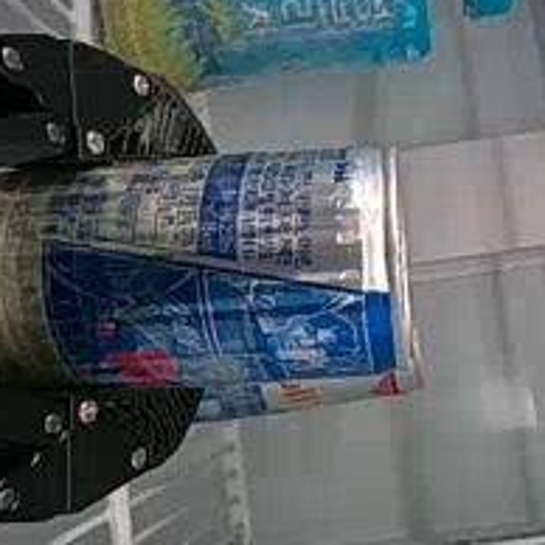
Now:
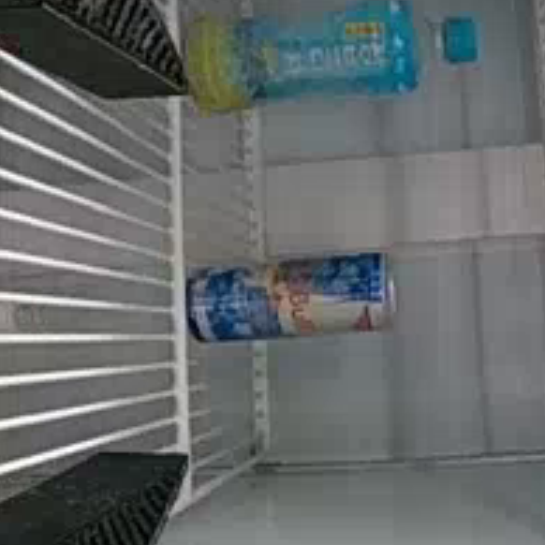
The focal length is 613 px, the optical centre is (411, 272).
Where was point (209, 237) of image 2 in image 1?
hidden
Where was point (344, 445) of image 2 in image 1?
[348, 530]
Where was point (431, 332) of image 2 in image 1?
[450, 375]
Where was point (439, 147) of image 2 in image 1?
[444, 140]
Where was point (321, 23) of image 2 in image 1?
out of view
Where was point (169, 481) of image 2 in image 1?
on the gripper
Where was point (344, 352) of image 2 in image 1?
[340, 408]
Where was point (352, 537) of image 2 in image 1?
out of view
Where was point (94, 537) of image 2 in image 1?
on the gripper
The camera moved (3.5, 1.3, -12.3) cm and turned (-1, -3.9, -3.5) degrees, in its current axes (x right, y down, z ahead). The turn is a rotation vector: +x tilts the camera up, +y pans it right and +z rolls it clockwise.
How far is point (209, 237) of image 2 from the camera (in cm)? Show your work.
Match in image 1: hidden, so can't triangulate
Depth by eye: about 55.1 cm
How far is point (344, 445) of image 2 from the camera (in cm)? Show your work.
Match in image 1: (348, 530)
Lens distortion: small
With the camera's turn undone = (348, 530) rotated by (1, 3.9, 3.5) degrees = (375, 513)
Disparity in y = 513 - 445 = 68 px
Pixels from centre = 513 - 272 = 241 px
Depth = (focal length * move down - pixels from centre * move ahead) / disparity = (613 * 1.3 - 241 * (-12.3)) / 68 = (796.9 - (-2964.3)) / 68 = 3761.2 / 68 = 55.3 cm
